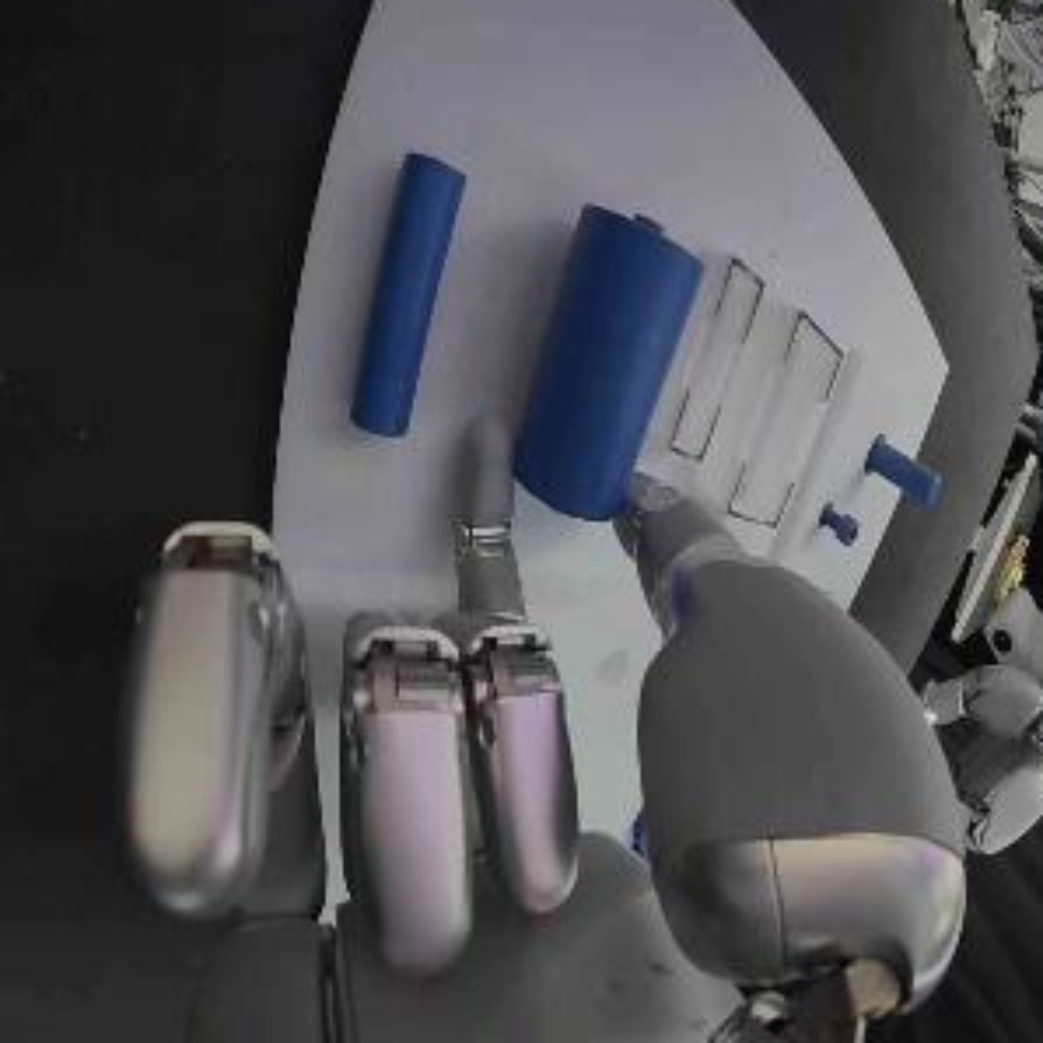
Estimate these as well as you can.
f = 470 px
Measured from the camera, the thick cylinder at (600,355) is 10.7 centimeters away.
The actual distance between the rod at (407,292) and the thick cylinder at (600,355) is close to 4.5 centimeters.
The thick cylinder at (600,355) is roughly 3.1 centimeters across.
